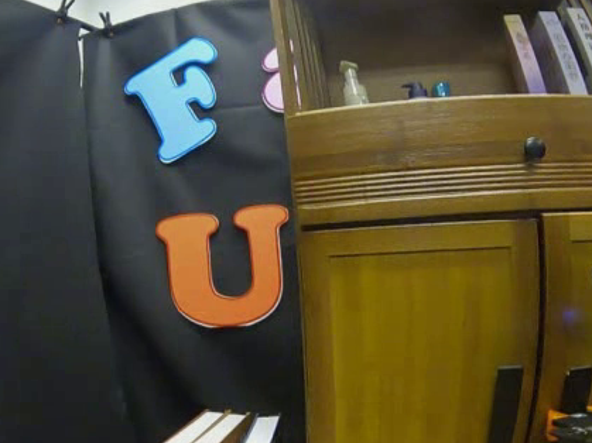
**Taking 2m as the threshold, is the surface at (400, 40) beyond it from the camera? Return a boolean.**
false

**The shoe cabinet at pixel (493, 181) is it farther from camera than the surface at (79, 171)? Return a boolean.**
false

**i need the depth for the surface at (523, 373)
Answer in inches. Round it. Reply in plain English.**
Relative to the camera, the surface at (523, 373) sits at a depth of 17in.

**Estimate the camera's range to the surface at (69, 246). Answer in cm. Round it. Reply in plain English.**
Looking through the camera, the surface at (69, 246) is about 92cm away.

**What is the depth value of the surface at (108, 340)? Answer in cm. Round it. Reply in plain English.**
Along the camera's viewing axis, the surface at (108, 340) is 96cm out.

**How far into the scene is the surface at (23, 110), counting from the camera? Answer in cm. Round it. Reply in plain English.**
The surface at (23, 110) is at a depth of 85cm.

